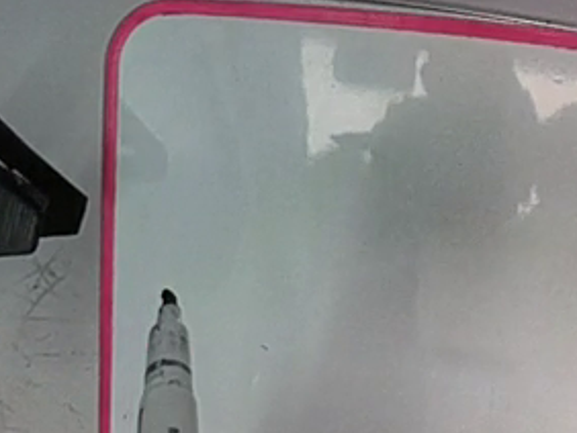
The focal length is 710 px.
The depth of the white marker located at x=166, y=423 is 10.4 centimeters.
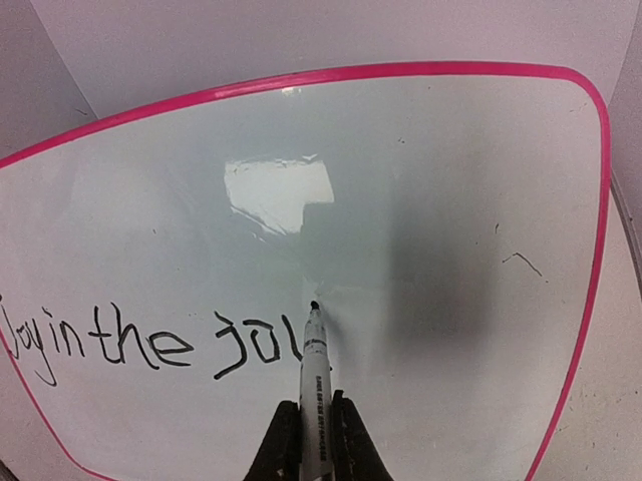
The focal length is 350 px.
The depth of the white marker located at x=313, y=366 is 10.7 centimeters.
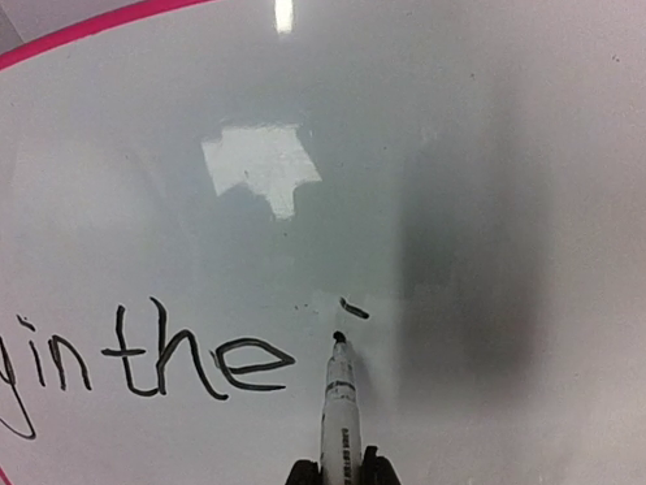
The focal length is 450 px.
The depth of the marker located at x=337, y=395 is 11.7 centimeters.
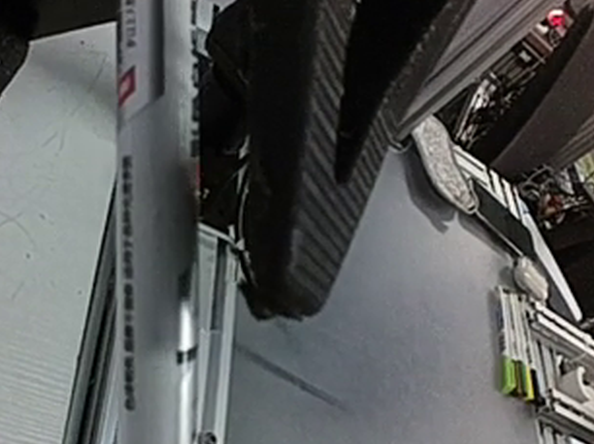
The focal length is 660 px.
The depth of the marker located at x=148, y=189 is 7.7 centimeters.
